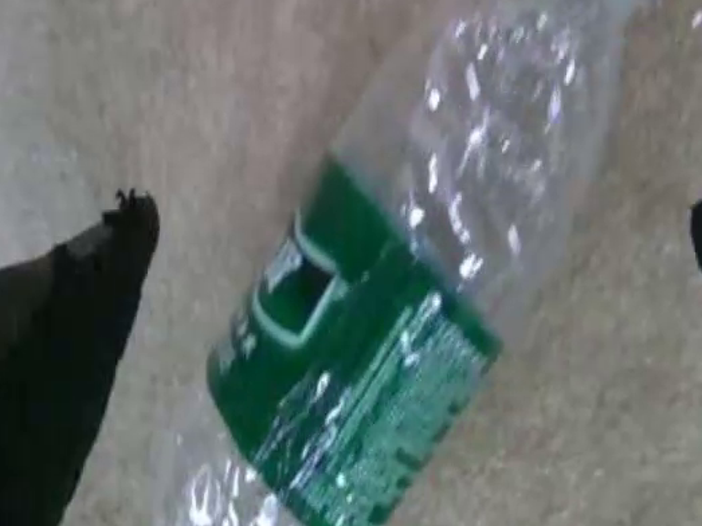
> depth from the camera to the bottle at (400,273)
Close to 0.154 m.
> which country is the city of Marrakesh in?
Marrakesh is in Morocco.
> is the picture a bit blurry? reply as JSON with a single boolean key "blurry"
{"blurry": true}
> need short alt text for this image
A clear plastic bottle with a green label lies on a brownish surface, with dark gripper parts at the edges.
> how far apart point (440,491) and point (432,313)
That's roughly 0.083 m.
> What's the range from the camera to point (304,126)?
The depth is 0.207 m.
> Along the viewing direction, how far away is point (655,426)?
0.207 m from the camera.
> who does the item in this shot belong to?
The photo doesn't show who owns it, so I can't tell.
